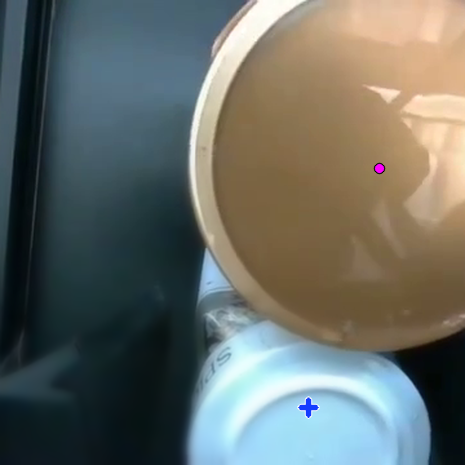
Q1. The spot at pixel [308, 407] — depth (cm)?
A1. 7.3 cm

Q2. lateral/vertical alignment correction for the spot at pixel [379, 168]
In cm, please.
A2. 1.1 cm to the right and 4.3 cm up

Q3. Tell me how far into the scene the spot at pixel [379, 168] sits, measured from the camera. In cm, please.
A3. 6.4 cm

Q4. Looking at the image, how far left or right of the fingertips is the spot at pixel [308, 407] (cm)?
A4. 0.2 cm to the right

